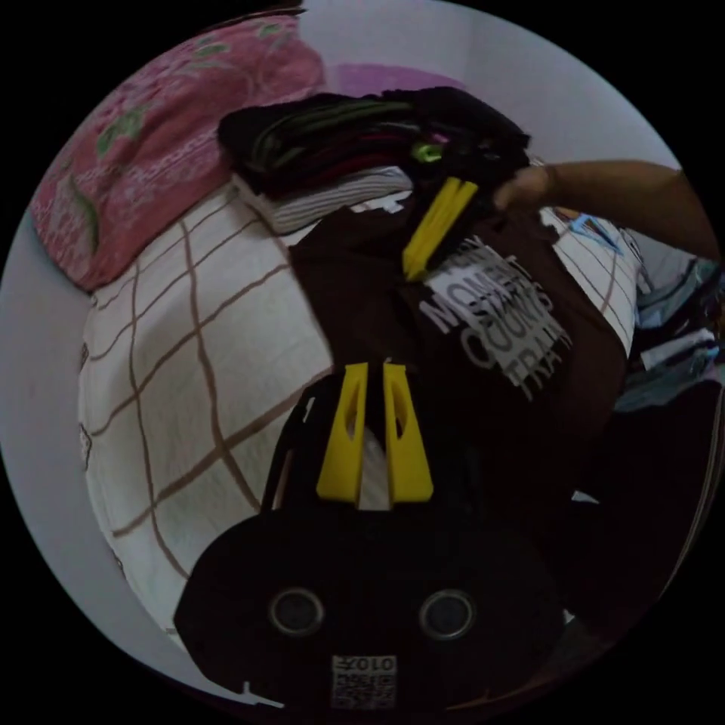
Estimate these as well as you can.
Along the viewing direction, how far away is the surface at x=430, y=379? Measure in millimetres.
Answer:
That's 248 mm.
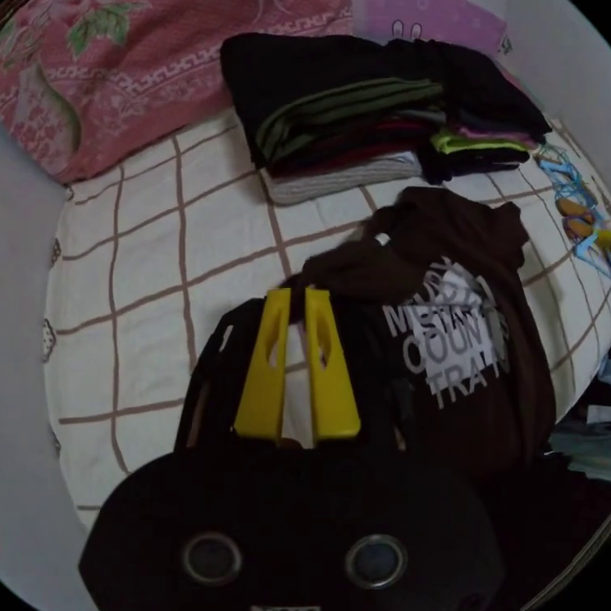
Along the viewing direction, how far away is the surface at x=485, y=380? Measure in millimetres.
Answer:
That's 324 mm.
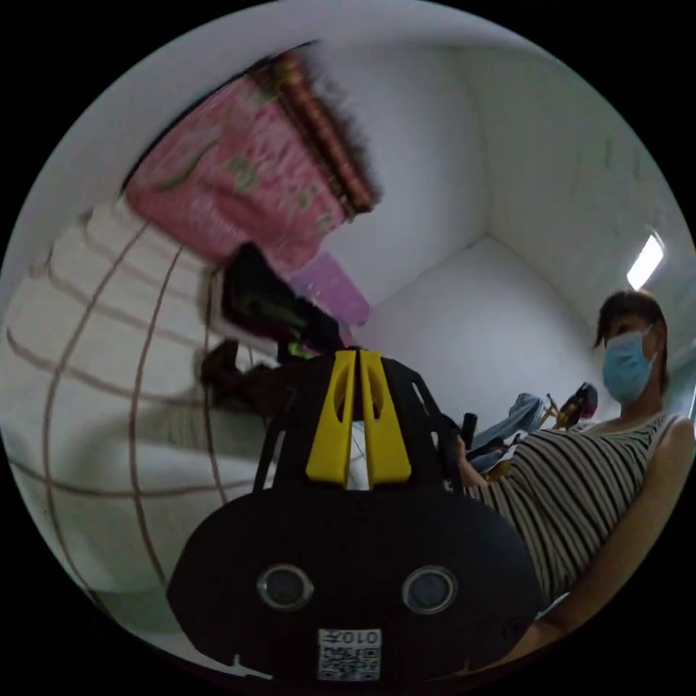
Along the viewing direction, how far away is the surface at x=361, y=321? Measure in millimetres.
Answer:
That's 3105 mm.
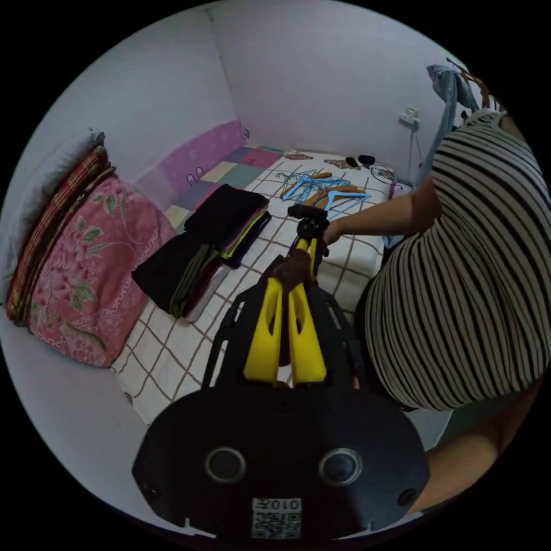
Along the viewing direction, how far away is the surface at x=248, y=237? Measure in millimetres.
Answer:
That's 901 mm.
